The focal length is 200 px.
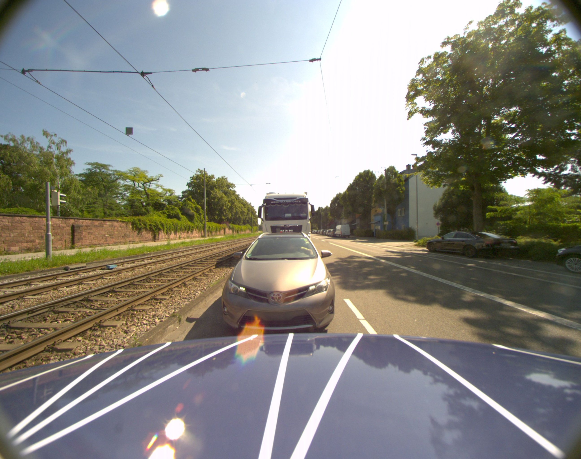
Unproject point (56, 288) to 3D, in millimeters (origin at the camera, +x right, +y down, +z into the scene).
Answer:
(-7152, 1717, 6204)

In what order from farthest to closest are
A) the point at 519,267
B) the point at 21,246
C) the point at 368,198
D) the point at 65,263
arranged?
1. the point at 368,198
2. the point at 21,246
3. the point at 519,267
4. the point at 65,263

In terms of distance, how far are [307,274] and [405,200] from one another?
34.2 metres

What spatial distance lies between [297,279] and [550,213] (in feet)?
70.8

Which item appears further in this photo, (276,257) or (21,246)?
(21,246)

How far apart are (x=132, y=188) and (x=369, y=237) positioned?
147 ft

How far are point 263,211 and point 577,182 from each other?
33408 mm

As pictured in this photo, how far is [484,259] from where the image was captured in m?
11.0

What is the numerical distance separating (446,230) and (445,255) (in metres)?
10.4

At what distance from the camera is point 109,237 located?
16.1 meters

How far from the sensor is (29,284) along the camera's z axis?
607 centimetres

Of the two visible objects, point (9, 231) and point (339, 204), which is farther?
point (339, 204)

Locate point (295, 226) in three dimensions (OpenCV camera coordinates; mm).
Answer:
(206, -239, 10077)

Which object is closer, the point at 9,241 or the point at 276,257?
the point at 276,257

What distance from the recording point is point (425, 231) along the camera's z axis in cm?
3094

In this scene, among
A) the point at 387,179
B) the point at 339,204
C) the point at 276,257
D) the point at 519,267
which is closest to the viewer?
the point at 276,257

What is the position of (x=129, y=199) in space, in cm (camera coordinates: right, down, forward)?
(-3022, -604, 3797)

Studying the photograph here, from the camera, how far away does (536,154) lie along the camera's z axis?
39.2ft

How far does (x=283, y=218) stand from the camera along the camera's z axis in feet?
33.7

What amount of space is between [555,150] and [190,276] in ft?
65.0

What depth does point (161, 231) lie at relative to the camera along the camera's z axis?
22.4 m

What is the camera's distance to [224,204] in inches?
1919

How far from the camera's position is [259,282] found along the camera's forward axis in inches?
120
